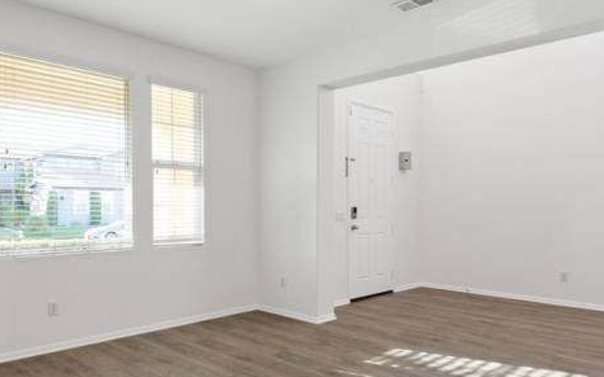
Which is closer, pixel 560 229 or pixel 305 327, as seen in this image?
pixel 305 327

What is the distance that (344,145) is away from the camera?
19.8 feet

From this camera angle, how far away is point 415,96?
296 inches

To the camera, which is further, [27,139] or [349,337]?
[349,337]

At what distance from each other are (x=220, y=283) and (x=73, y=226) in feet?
5.94

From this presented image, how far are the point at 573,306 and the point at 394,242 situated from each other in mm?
2260

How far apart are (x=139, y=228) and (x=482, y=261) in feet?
15.6

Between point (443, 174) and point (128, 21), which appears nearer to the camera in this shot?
point (128, 21)

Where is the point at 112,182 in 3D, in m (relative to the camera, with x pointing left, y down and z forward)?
(1.80, -0.06, 4.39)

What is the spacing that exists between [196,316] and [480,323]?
9.89 ft

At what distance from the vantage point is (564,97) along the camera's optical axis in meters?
6.33

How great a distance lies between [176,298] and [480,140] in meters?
4.72

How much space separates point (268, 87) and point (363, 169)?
1685 mm

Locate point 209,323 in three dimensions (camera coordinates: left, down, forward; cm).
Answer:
(99, 142, 496)

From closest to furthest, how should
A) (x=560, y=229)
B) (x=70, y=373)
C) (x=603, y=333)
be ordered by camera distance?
(x=70, y=373) < (x=603, y=333) < (x=560, y=229)

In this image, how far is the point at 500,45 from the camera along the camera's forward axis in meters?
3.86

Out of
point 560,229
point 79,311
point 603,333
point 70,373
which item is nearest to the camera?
point 70,373

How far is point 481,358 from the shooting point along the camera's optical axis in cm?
404

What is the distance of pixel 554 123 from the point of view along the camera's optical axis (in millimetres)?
6403

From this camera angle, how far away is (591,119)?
20.1 ft

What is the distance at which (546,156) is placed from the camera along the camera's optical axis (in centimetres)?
645

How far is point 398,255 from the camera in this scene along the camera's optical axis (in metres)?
7.08

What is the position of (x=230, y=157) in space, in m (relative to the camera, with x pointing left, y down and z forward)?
(0.84, -0.36, 5.46)
